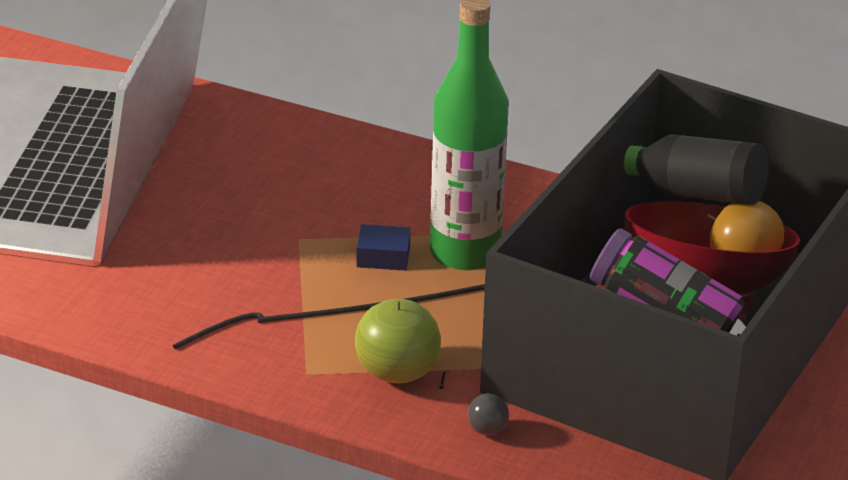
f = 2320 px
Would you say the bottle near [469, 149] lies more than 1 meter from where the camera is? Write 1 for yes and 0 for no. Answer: 1
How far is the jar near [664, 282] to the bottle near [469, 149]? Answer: ~0.30 meters.
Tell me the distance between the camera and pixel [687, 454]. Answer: ~2.17 meters.
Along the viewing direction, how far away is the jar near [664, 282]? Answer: ~2.13 meters.
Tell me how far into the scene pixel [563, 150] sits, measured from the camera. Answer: ~3.86 meters.
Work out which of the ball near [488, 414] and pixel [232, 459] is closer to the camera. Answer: The ball near [488, 414].
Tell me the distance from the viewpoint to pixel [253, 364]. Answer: ~2.30 meters.
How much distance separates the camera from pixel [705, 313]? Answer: ~2.12 meters.
